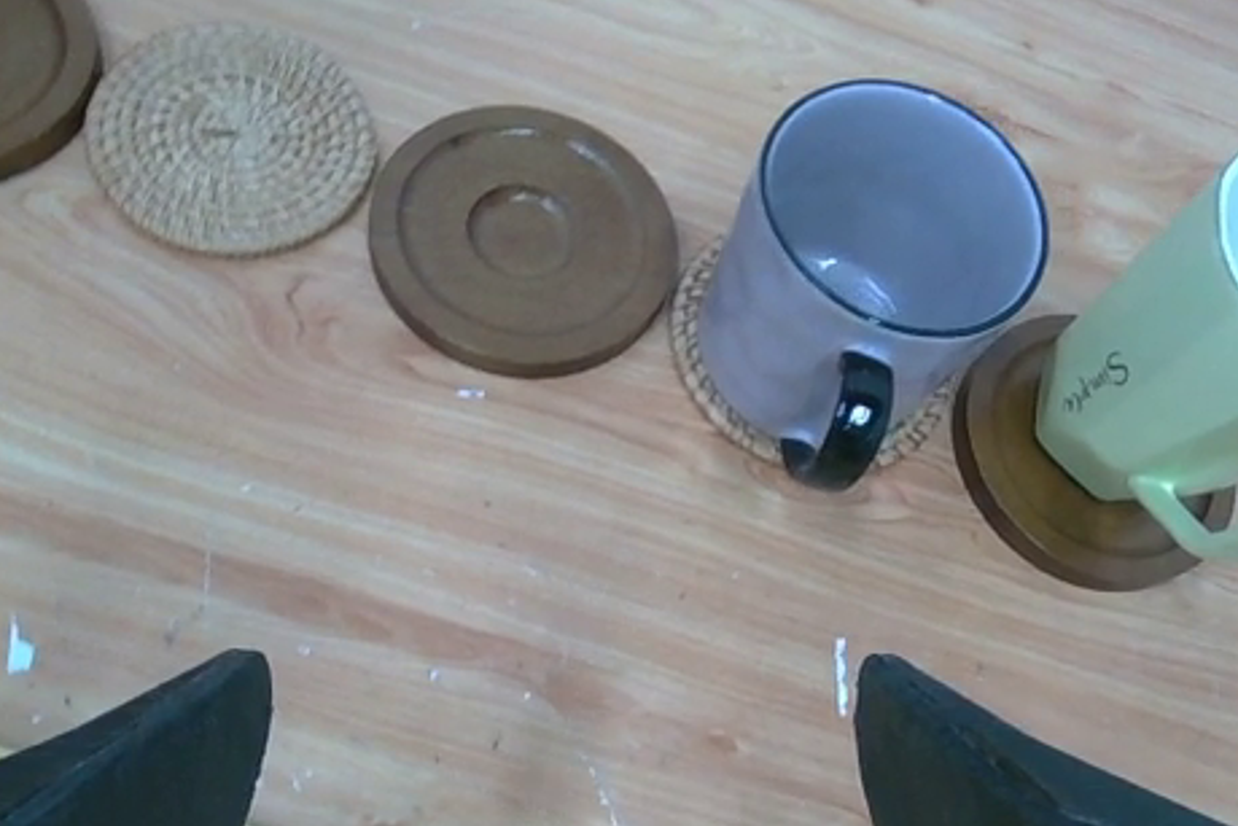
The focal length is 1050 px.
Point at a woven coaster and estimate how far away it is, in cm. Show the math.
Position in the image: (230, 141)
Opposite edges: (87, 139), (375, 139)
Size in pixels = 375 − 87 = 288 px
True size ≈ 9.8 cm
Depth = focal length × true size / size in pixels = 1050 × 9.8 / 288 = 35.7 cm
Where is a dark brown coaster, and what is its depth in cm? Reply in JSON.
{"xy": [1099, 544], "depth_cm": 37.1}
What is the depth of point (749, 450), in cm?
36.7
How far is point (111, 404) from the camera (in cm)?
33.3
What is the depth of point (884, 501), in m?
0.37
